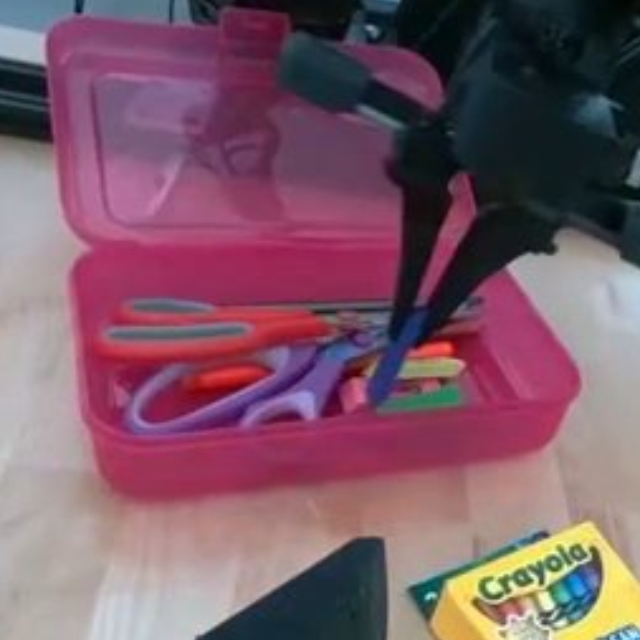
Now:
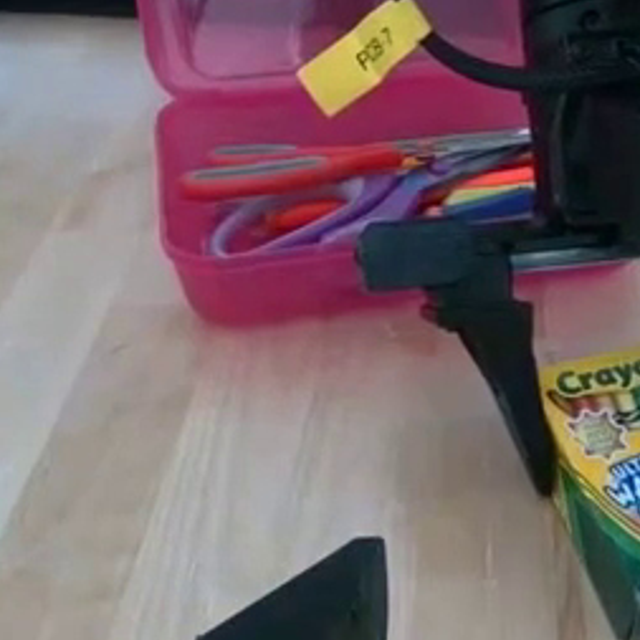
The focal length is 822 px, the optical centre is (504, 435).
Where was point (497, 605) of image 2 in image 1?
out of view
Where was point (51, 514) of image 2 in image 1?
out of view
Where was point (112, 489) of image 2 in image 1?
out of view
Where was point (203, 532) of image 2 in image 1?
out of view
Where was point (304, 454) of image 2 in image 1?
out of view
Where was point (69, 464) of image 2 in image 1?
out of view
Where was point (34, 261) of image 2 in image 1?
out of view
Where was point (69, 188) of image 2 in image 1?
out of view
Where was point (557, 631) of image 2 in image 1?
out of view
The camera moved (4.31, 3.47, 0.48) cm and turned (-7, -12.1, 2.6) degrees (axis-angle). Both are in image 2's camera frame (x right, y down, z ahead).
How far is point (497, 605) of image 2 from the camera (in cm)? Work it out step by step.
In image 1: out of view, so can't triangulate
Estimated depth ≈ 26.5 cm
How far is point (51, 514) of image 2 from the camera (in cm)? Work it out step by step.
In image 1: out of view, so can't triangulate
Estimated depth ≈ 27.9 cm
